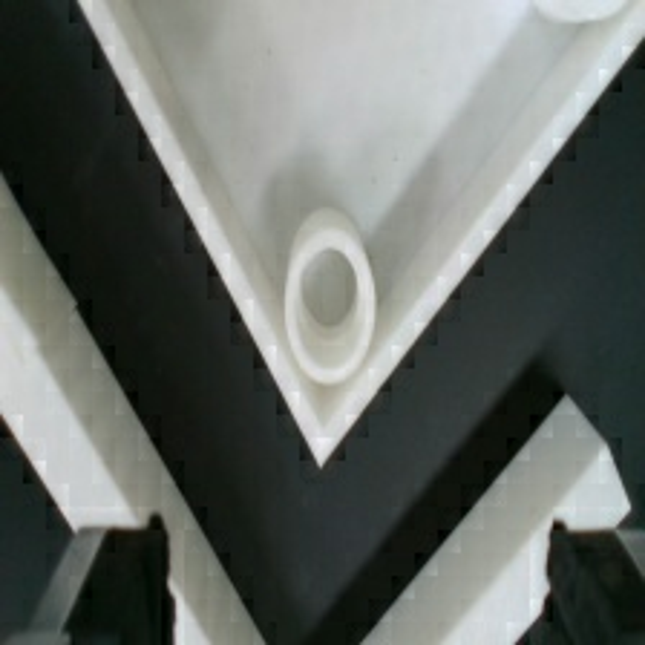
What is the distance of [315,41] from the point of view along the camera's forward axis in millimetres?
175

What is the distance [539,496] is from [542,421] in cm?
2.7

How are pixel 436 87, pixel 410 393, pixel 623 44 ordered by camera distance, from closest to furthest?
pixel 623 44, pixel 436 87, pixel 410 393

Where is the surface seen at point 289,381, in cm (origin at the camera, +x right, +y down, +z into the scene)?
(-1.4, 1.3, 16.5)

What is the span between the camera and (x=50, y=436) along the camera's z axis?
0.546ft

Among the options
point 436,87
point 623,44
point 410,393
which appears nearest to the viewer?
point 623,44

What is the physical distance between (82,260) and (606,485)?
8.39 inches

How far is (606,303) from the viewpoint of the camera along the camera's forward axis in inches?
7.85

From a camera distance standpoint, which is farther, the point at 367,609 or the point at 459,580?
the point at 367,609

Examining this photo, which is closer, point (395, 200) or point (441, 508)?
point (395, 200)

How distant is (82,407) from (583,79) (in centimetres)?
19.2

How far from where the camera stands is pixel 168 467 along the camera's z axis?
0.663 ft

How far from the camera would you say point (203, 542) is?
205mm

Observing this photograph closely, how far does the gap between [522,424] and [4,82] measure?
0.749 ft

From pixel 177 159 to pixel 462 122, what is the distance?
0.110 m

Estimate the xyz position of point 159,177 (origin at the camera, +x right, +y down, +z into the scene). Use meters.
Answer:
(-0.067, -0.031, 0.182)

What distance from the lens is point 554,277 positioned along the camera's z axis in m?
0.196

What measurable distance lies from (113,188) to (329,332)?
0.301ft

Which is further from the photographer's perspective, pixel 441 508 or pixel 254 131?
pixel 441 508

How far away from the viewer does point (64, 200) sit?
181 millimetres

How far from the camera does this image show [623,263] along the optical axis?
0.197 meters

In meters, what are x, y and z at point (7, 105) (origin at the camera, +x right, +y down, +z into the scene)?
(-0.123, -0.046, 0.174)

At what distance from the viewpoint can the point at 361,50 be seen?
0.579 feet
